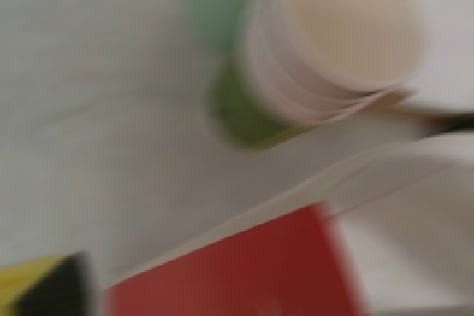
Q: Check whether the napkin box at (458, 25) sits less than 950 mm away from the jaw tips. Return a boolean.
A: True
